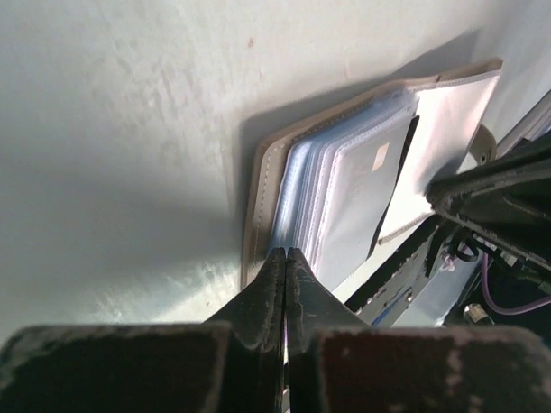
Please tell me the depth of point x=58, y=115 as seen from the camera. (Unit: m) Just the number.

0.075

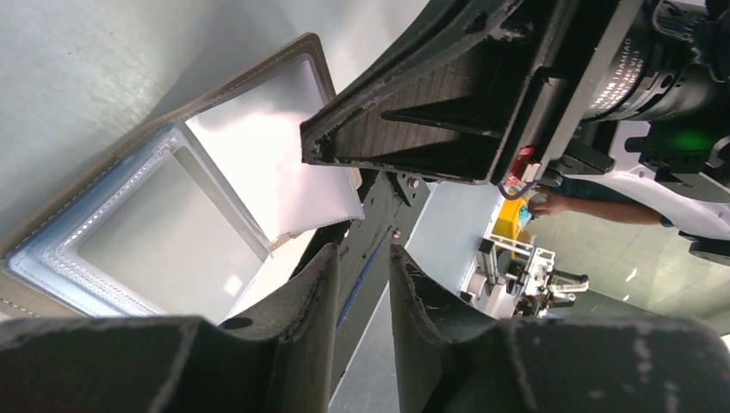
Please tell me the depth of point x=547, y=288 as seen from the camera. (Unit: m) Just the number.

2.354

